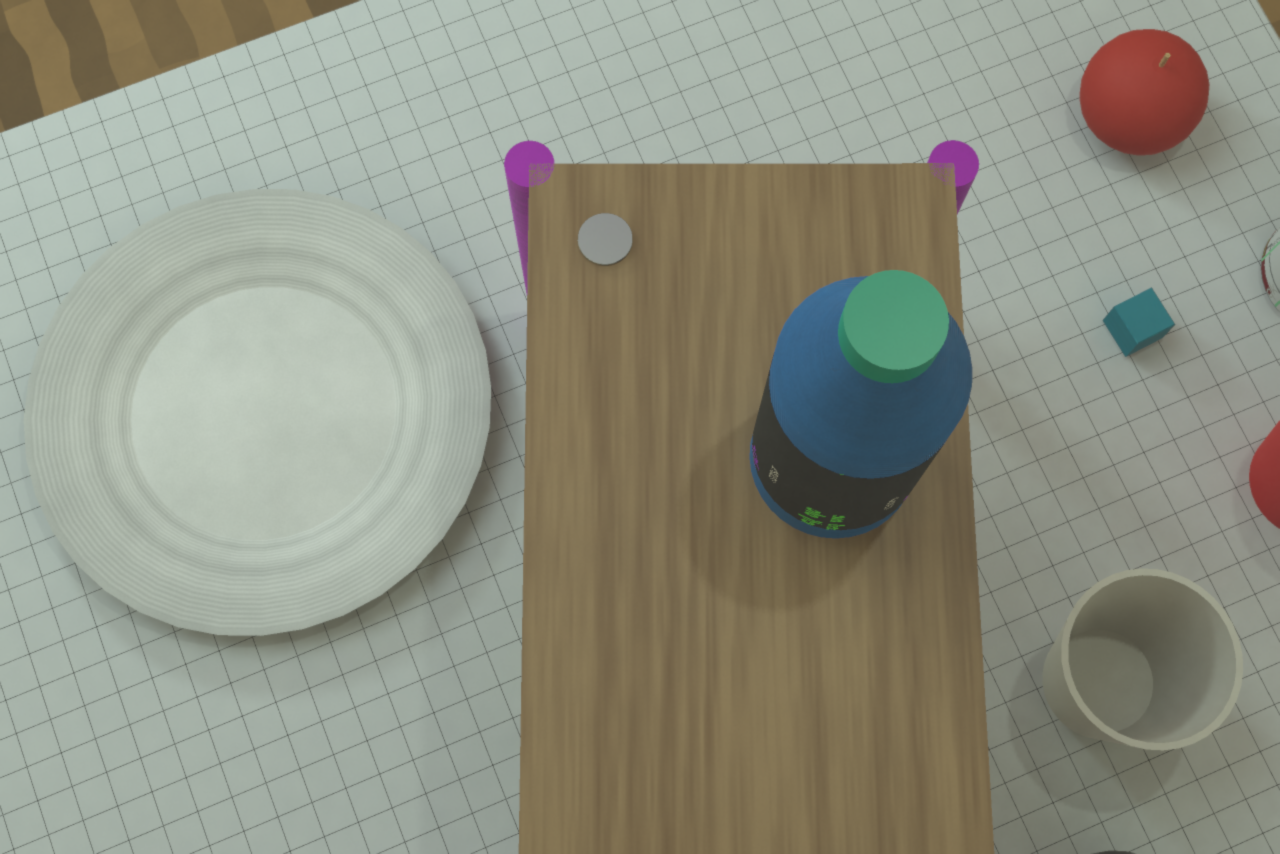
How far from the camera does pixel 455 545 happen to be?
813 mm

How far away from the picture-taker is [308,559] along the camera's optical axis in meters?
0.801

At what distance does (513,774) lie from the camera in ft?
2.573

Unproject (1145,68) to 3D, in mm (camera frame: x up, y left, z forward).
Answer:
(176, -248, 820)

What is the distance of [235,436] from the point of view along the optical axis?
823 millimetres

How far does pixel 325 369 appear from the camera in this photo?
833mm

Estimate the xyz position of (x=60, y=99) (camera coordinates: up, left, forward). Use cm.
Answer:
(33.6, 59.5, 171.8)

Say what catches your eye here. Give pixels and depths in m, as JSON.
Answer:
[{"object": "cube", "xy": [1138, 322], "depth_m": 0.822}, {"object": "cup", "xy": [1144, 662], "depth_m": 0.796}]

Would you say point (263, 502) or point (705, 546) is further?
point (263, 502)

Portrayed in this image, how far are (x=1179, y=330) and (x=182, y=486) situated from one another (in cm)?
50.3

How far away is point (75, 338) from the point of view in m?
0.826

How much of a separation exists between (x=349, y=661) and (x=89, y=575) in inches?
5.08

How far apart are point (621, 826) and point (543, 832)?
0.027 metres

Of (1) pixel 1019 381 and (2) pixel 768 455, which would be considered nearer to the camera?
(2) pixel 768 455

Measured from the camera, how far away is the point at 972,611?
2.001ft

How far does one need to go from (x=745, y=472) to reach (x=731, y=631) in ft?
0.196

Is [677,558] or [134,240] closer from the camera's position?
[677,558]

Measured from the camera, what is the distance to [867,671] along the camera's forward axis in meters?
0.604
